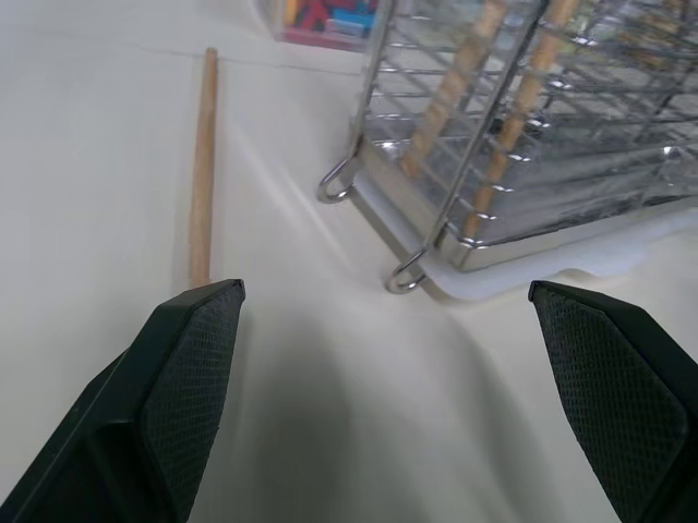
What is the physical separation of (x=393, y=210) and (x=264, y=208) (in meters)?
0.050

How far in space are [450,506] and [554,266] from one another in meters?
0.110

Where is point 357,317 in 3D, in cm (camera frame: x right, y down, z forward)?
(0.3, 1.7, 14.0)

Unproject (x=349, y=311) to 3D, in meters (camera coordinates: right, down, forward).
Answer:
(0.001, 0.015, 0.142)

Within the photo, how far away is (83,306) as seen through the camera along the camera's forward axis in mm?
117

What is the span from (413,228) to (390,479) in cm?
8.7

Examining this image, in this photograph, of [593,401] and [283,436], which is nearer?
[593,401]

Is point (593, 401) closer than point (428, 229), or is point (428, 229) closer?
point (593, 401)

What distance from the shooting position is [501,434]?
0.120m

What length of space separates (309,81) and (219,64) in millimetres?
55

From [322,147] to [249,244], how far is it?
0.279ft

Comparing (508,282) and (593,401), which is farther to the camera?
(508,282)

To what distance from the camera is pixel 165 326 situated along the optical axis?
71mm

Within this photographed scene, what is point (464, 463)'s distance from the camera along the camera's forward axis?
0.111 m

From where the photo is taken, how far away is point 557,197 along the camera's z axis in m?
0.150

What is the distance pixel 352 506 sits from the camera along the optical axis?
98mm

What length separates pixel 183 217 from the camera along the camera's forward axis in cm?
15.3

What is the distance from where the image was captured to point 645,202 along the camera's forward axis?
7.34 inches

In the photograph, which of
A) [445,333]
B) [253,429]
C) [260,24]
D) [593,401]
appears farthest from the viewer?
[260,24]

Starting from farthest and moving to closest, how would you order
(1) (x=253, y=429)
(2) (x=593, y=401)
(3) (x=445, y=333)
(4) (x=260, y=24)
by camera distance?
(4) (x=260, y=24) > (3) (x=445, y=333) > (1) (x=253, y=429) > (2) (x=593, y=401)

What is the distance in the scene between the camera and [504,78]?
109 millimetres

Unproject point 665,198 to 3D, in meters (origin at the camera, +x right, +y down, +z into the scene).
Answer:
(0.147, -0.030, 0.196)

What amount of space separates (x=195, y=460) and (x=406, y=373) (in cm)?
7.1
